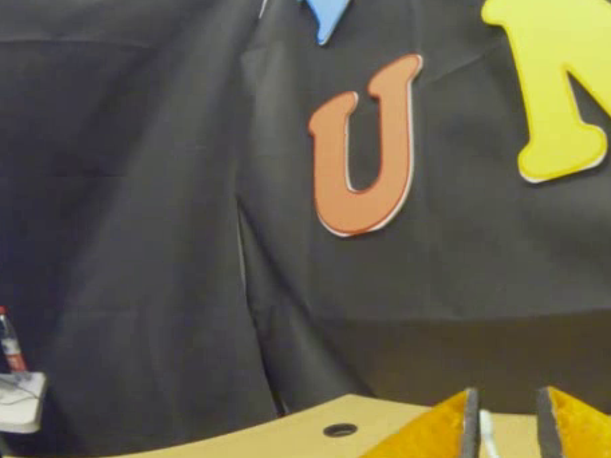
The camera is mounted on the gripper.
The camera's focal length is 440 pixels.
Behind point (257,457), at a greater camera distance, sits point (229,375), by 58.5 cm.
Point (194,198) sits 124.6 cm from the camera.
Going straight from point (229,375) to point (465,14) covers 112.0 cm.
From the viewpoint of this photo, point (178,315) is 114.2 cm away.
